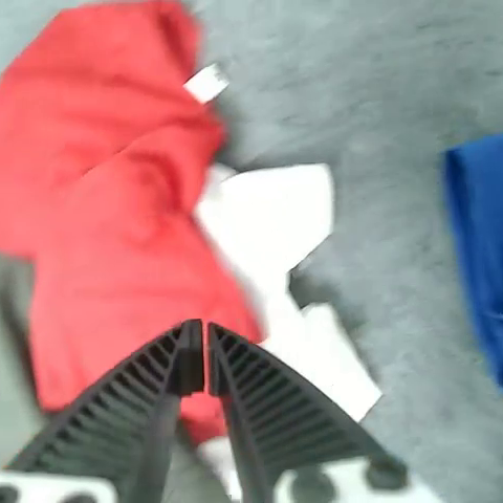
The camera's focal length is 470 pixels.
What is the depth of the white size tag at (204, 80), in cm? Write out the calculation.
True size ≈ 1.5 cm
Endpoints: (197, 72), (216, 94)
Size in the image = √((216 − 197)² + (94 − 72)²) = 29 px
Depth = focal length × true size ÷ size in the image = 470 × 1.5 ÷ 29 = 24.3 cm
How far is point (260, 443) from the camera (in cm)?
8.6
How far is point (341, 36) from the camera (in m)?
0.251
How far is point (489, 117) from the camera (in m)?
0.241
